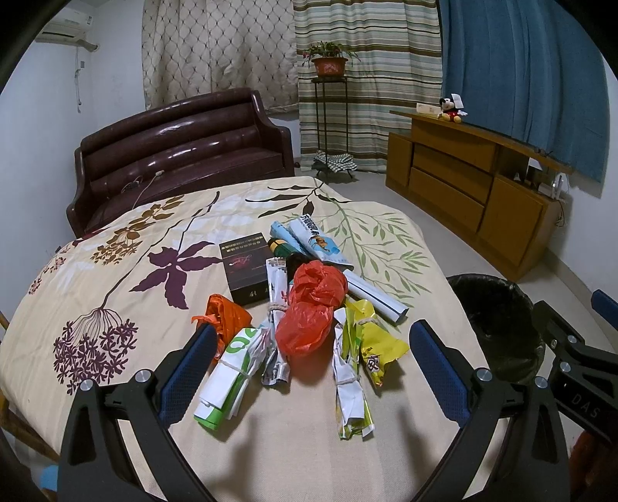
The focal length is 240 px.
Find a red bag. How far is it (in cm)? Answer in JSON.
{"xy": [320, 288], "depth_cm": 17.4}
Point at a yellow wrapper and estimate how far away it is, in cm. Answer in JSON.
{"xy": [381, 347], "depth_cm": 15.4}
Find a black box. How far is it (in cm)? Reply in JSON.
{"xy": [245, 255], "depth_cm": 25.0}
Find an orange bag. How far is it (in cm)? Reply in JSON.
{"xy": [228, 317], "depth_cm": 17.5}
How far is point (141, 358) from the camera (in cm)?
16.7
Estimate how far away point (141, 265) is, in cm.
27.9
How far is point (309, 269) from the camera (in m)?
0.18
